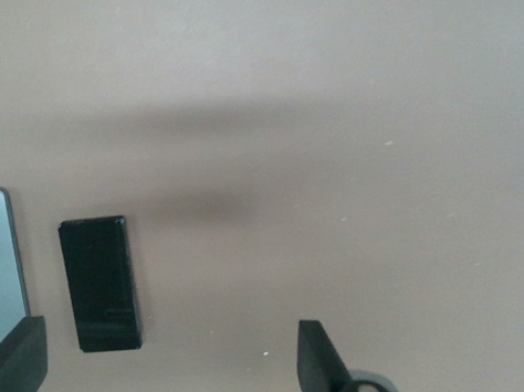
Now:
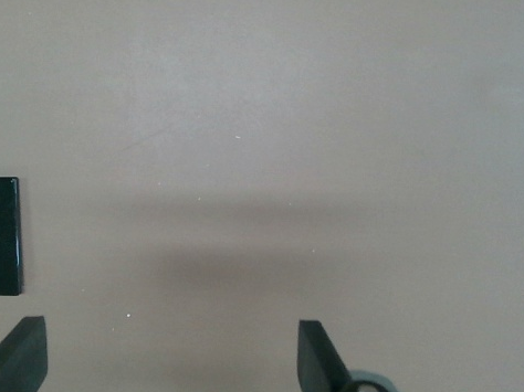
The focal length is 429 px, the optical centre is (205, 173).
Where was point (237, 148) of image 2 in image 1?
[387, 156]
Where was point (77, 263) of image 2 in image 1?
[203, 304]
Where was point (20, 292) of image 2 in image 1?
[141, 343]
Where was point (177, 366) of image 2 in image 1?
out of view
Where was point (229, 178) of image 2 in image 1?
[378, 192]
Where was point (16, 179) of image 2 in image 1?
[121, 218]
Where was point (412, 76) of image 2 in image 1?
out of view
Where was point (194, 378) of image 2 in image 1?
out of view
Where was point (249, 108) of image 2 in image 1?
[401, 107]
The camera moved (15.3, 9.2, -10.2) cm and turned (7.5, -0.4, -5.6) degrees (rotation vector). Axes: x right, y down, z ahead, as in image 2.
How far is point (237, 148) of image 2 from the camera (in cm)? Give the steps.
Same point in image 1: (387, 156)
Lens distortion: small
Corrected for the turn = (387, 156) rotated by (-7.5, 0.4, 5.6) degrees = (390, 230)
Disparity in x = 390 − 237 = 153 px
Pixels from centre = 390 − 205 = 185 px
Depth = (focal length × move right − pixels from centre × move ahead) / disparity = (429 × 15.3 − 185 × (-10.2)) / 153 = (6563.7 − (-1887)) / 153 = 8450.7 / 153 = 55.2 cm
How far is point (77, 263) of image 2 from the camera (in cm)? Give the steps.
Same point in image 1: (203, 304)
Lens distortion: small
Corrected for the turn = (203, 304) rotated by (-7.5, 0.4, 5.6) degrees = (190, 367)
Disparity in x = 190 − 77 = 113 px
Pixels from centre = 190 − 205 = -15 px
Depth = (focal length × move right − pixels from centre × move ahead) / disparity = (429 × 15.3 − (-15) × (-10.2)) / 113 = (6563.7 − 153) / 113 = 6410.7 / 113 = 56.7 cm
